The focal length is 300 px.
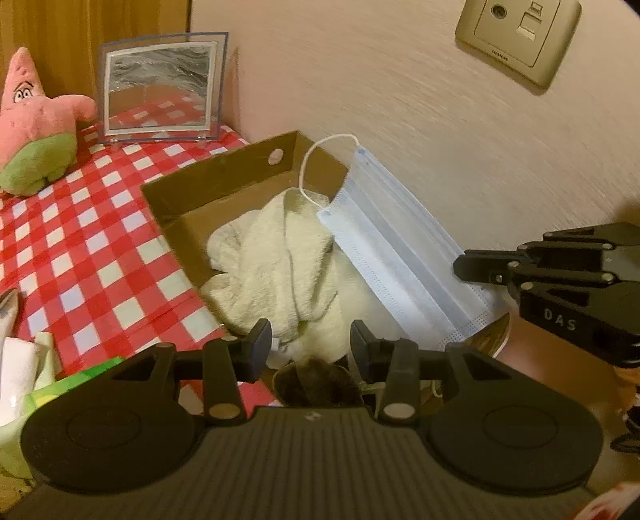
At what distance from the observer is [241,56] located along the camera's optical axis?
1.220ft

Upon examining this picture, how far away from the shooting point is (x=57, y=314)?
0.220m

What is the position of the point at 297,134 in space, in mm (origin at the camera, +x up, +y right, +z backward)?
(153, -18, -362)

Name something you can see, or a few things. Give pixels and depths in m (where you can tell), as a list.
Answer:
- pink star plush (35, 132)
- checked tablecloth (80, 240): 0.278 m
- crumpled cream towel (275, 264): 0.235 m
- mask (400, 255): 0.224 m
- green pack (60, 392)
- cardboard box (224, 175): 0.331 m

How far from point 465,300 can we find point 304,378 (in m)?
0.124

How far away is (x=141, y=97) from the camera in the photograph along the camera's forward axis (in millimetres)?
356

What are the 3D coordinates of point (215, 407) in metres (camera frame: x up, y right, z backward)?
(-0.036, -0.023, -0.061)

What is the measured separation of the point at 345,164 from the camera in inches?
13.14

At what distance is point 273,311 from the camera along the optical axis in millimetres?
222

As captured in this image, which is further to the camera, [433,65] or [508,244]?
[508,244]

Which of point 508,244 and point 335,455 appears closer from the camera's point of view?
point 335,455

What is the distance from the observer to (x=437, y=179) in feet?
0.834

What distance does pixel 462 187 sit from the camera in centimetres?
23.8

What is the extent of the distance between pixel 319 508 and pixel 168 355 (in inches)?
2.69

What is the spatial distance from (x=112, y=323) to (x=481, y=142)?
1.192ft

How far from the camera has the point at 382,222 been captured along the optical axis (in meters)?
0.232

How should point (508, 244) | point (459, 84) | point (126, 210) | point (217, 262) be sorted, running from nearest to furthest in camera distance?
point (459, 84) < point (508, 244) < point (217, 262) < point (126, 210)

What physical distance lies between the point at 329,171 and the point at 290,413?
0.323 m
